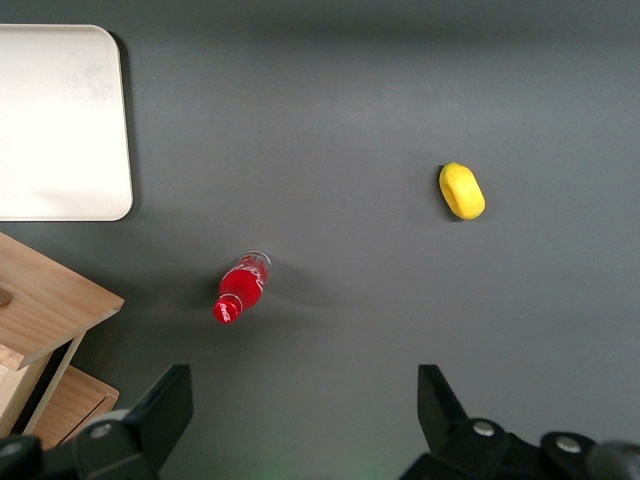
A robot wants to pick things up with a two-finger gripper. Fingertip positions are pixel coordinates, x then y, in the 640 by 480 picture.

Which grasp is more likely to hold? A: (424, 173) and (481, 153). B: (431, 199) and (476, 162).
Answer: B

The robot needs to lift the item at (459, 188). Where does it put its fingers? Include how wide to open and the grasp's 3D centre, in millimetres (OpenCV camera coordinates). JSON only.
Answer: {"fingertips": [[435, 203], [480, 178]], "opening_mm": 74, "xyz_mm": [195, -73, 562]}

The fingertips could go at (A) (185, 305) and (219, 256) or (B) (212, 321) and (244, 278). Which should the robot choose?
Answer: B

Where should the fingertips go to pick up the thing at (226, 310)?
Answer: [[211, 280], [258, 315]]

